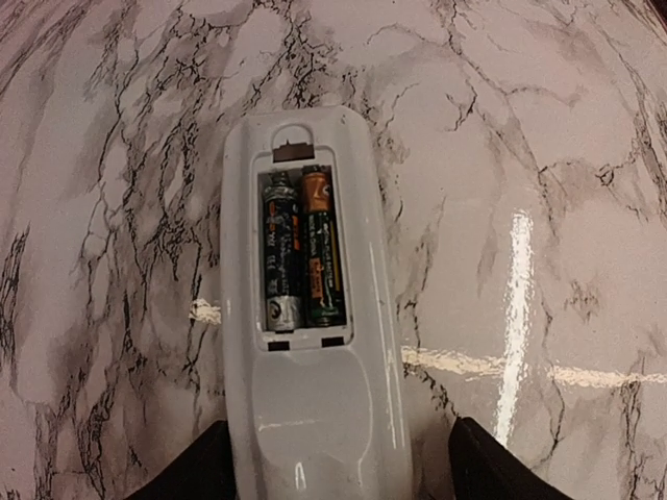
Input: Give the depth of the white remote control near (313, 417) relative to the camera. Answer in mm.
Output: Roughly 77 millimetres from the viewpoint.
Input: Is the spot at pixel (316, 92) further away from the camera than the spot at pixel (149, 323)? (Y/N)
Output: Y
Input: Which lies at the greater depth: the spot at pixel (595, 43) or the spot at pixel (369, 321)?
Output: The spot at pixel (595, 43) is deeper.
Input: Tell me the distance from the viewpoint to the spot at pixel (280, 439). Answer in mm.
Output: 76 millimetres from the camera.
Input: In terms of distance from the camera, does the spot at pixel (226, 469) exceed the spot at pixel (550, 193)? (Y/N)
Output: N
